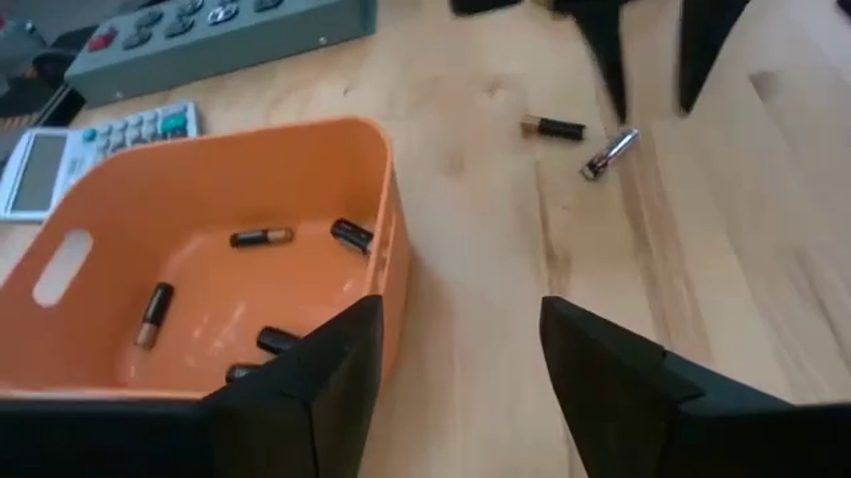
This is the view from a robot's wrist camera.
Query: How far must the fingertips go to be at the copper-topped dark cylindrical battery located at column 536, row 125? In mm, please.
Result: About 232mm.
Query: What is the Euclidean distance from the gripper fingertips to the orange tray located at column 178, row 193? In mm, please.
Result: It's 249mm.
